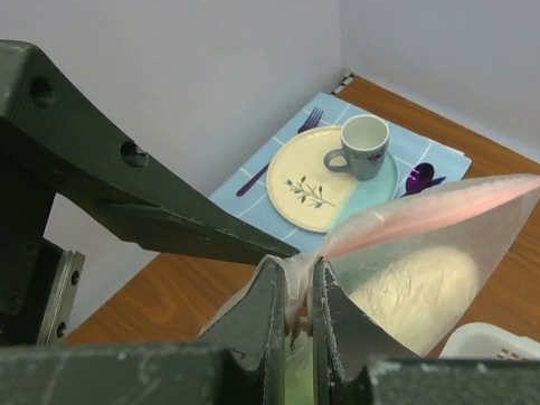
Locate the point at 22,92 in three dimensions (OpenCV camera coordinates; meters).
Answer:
(-0.057, -0.026, 0.107)

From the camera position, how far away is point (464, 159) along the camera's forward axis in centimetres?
67.8

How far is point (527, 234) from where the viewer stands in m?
0.59

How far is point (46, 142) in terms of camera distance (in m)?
0.11

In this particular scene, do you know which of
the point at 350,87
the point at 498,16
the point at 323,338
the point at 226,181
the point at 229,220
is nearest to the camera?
the point at 323,338

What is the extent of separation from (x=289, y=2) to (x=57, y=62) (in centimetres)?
35.2

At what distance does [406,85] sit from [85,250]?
586mm

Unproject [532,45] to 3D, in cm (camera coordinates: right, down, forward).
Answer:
(34.6, -20.8, 55.5)

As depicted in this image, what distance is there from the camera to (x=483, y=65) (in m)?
0.63

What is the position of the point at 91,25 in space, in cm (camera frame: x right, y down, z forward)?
(-18.6, -18.4, 47.6)

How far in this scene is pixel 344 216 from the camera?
0.65 meters

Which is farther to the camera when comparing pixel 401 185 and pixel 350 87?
pixel 350 87

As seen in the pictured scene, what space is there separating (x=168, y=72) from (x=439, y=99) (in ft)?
1.47

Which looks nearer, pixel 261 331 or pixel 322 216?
pixel 261 331

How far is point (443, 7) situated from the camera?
617 millimetres

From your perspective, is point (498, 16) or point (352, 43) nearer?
point (498, 16)

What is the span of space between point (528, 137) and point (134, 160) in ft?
2.24

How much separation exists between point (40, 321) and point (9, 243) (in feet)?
0.16

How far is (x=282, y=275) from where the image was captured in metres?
0.12

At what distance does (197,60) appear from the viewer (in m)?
0.60

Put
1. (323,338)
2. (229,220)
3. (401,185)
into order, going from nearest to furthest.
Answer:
(323,338) → (229,220) → (401,185)

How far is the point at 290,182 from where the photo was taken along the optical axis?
703 mm

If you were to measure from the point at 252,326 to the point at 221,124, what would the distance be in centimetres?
62.8
